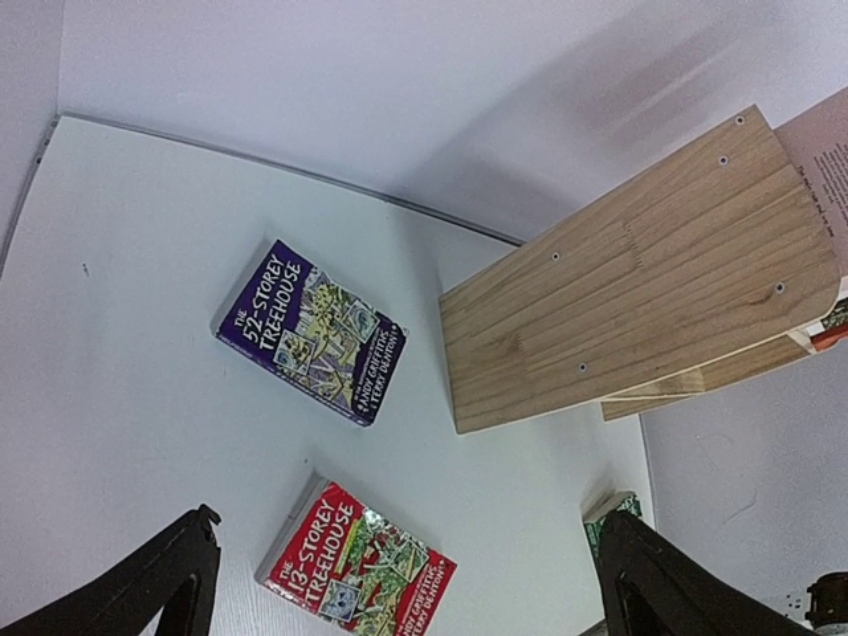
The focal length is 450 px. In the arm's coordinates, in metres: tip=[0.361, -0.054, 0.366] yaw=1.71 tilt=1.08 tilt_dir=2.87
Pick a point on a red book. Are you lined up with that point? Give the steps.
Red book: at (355, 563)
Spot straight below the gripper: (180, 517)
Error right in the picture ≈ 0.179 m
Error up in the picture ≈ -0.030 m
Picture right, in the arm's axes = (cos(yaw), sin(yaw)) = (cos(1.71), sin(1.71)) = (-0.139, 0.990)
Picture up, in the arm's axes = (-sin(yaw), cos(yaw)) = (-0.990, -0.139)
Move = error right × picture right + error up × picture up = 0.179 × (-0.139, 0.990) + (-0.030) × (-0.990, -0.139) = (0.005, 0.181) m
New position = tip + move = (0.361, -0.054) + (0.005, 0.181) = (0.366, 0.127) m
Length of the move = √(0.005² + 0.181²) = 0.181 m
Lined up (within 0.02 m)? 0.181 ≥ 0.02, so no
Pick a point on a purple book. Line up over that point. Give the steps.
Purple book: at (312, 331)
Spot straight below the gripper: (180, 517)
Error right in the picture ≈ 0.106 m
Error up in the picture ≈ 0.212 m
Picture right, in the arm's axes = (cos(yaw), sin(yaw)) = (cos(1.71), sin(1.71)) = (-0.139, 0.990)
Picture up, in the arm's axes = (-sin(yaw), cos(yaw)) = (-0.990, -0.139)
Move = error right × picture right + error up × picture up = 0.106 × (-0.139, 0.990) + 0.212 × (-0.990, -0.139) = (-0.225, 0.075) m
New position = tip + move = (0.361, -0.054) + (-0.225, 0.075) = (0.136, 0.021) m
Length of the move = √((-0.225)² + 0.075²) = 0.237 m
Lined up before moving (within 0.02 m)? 0.237 ≥ 0.02, so no
